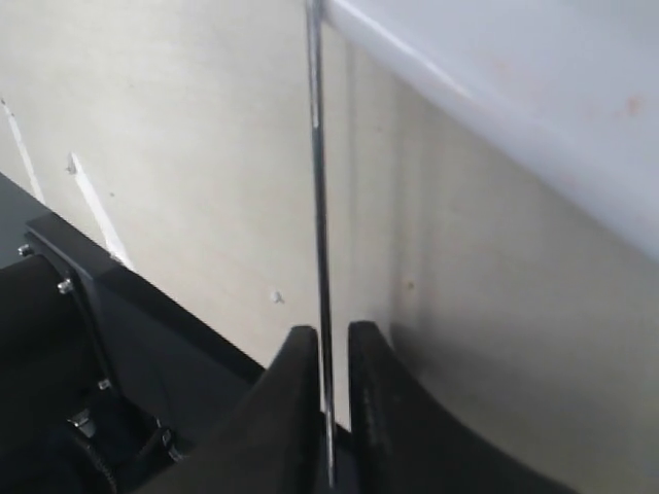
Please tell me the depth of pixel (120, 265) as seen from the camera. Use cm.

26.8 cm.

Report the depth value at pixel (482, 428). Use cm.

11.1 cm.

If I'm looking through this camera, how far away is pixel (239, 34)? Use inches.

4.9 in.

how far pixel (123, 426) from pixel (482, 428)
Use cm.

31.0 cm.

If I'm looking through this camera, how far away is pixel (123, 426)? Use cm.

35.0 cm.

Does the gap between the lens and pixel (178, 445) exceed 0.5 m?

No.

